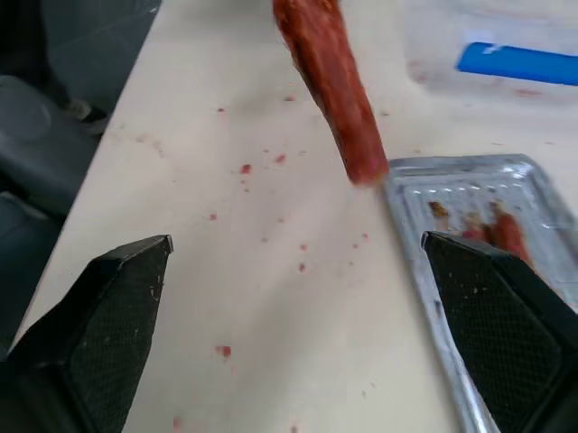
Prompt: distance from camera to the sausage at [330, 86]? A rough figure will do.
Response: Close to 0.13 m.

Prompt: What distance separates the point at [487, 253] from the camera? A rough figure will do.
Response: Approximately 0.08 m.

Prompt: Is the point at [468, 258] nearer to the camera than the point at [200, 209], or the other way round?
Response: the point at [468, 258]

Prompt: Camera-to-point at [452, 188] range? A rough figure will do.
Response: I'd say 0.26 m.

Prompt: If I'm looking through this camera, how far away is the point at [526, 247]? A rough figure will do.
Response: Estimated at 0.25 m.

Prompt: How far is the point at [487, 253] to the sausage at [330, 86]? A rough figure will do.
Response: 0.08 m

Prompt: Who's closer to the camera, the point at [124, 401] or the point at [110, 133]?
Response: Pretty sure it's the point at [124, 401].

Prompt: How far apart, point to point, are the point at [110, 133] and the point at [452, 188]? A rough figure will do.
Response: Best guess: 0.24 m.

